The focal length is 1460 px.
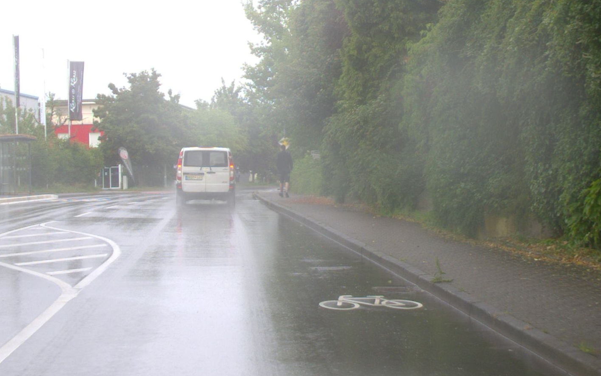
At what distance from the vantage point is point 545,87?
1743 centimetres

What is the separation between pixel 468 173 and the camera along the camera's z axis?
22.3 meters

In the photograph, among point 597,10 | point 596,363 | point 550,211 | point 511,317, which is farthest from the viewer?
point 550,211

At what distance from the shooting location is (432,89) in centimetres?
2705

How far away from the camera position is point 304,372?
9.90 meters

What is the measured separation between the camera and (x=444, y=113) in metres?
27.3

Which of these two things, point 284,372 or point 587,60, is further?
point 587,60

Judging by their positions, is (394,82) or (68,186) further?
(68,186)

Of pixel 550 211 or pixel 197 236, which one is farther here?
pixel 197 236

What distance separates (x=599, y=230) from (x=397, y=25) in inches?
635

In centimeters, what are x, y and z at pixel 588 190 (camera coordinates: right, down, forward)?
(334, 3, 1693)

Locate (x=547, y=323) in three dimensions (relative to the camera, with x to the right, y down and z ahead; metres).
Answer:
(1.95, 1.06, 11.54)

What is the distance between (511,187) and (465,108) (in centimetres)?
509

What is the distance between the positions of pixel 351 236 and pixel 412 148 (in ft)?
25.4

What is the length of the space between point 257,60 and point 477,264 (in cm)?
4828

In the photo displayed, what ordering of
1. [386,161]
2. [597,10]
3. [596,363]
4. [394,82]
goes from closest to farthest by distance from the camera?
[596,363] → [597,10] → [386,161] → [394,82]

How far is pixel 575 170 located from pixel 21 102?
59936 mm

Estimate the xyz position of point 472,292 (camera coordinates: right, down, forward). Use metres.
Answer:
(1.67, 1.00, 14.14)

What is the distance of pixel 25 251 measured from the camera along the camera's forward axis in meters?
21.2

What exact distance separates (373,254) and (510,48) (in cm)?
388

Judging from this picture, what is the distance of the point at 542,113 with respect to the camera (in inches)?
745

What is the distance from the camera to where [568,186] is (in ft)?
59.0

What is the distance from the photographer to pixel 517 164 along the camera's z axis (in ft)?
72.2
